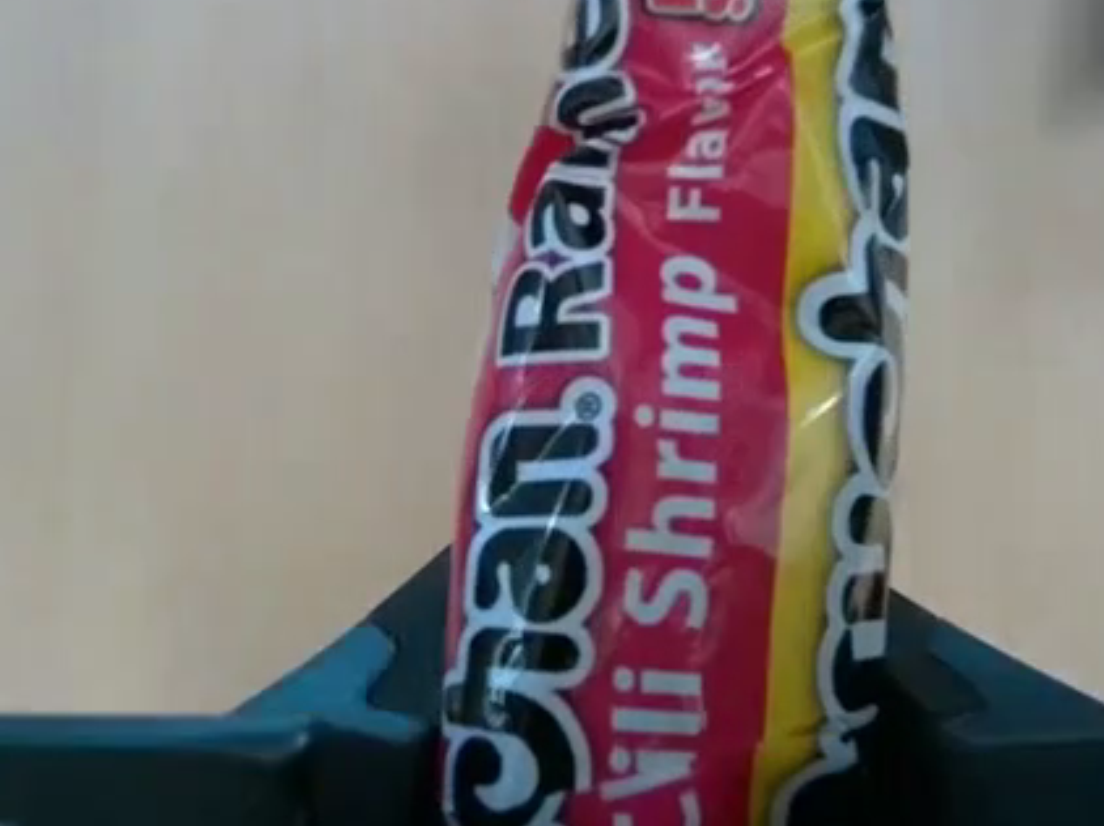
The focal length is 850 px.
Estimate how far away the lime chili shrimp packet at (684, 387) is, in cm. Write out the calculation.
True span ≈ 3.3 cm
Opposite edges: (479, 381), (897, 395)
Apparent span = sqrt((897 - 479)^2 + (395 - 381)^2) = 418 px
Depth = focal length * true span / apparent span = 850 * 3.3 / 418 = 6.7 cm
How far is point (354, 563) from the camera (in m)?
0.171
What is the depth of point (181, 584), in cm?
16.9
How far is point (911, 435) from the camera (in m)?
0.178
